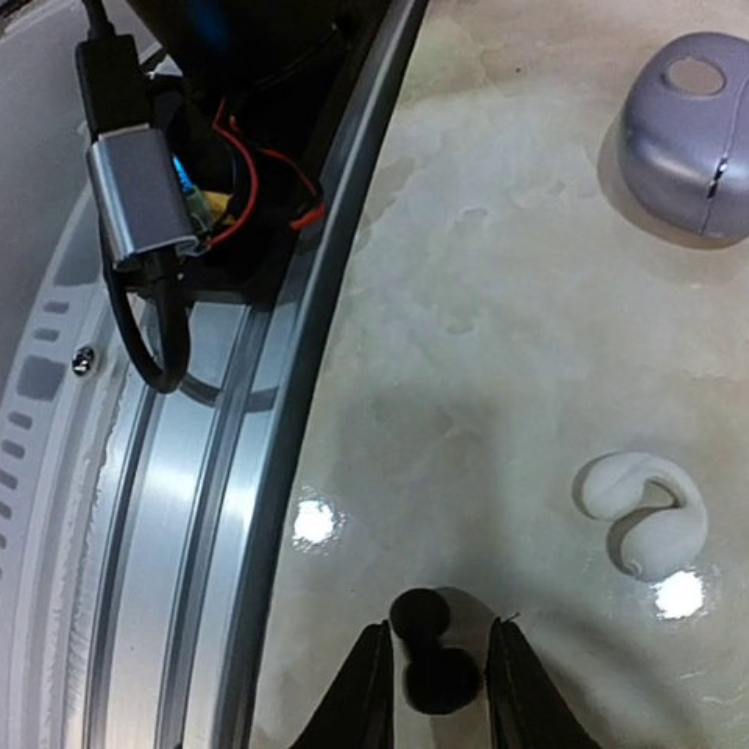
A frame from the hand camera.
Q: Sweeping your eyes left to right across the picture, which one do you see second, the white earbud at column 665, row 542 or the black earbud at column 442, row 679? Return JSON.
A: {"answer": "the white earbud"}
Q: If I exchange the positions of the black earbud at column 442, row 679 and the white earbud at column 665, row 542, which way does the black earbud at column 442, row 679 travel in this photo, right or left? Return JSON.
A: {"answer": "right"}
